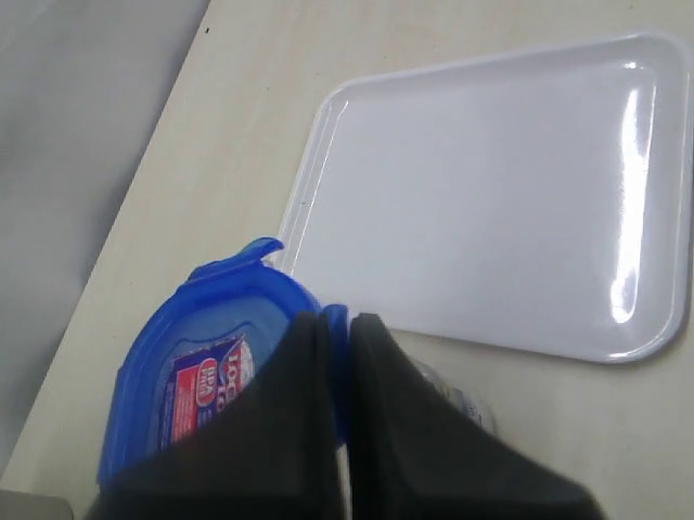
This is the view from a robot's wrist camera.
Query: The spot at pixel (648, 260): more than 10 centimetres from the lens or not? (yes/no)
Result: yes
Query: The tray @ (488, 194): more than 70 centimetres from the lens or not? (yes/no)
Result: no
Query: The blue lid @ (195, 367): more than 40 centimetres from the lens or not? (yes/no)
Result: no
